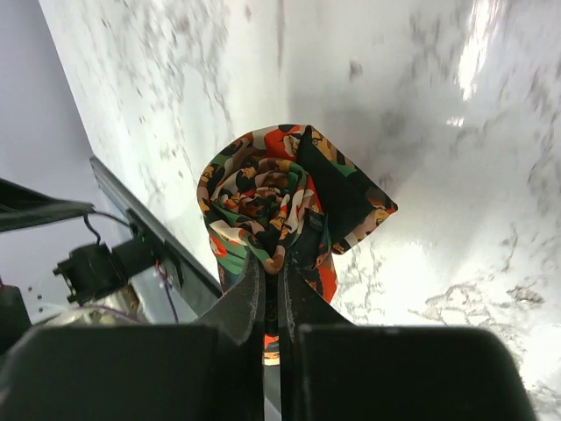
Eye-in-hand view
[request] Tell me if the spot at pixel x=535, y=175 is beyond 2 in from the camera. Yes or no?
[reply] yes
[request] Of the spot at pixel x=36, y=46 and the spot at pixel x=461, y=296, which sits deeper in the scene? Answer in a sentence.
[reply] Of the pair the spot at pixel x=36, y=46 and the spot at pixel x=461, y=296, the one farther out is the spot at pixel x=36, y=46.
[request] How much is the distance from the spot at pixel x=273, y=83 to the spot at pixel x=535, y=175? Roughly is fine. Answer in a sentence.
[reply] The distance separating the spot at pixel x=273, y=83 and the spot at pixel x=535, y=175 is roughly 6 in.
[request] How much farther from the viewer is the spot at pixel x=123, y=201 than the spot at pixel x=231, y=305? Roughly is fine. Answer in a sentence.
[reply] The depth of the spot at pixel x=123, y=201 exceeds that of the spot at pixel x=231, y=305 by 23 in.
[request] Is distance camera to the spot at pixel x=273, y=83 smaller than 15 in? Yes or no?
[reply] yes
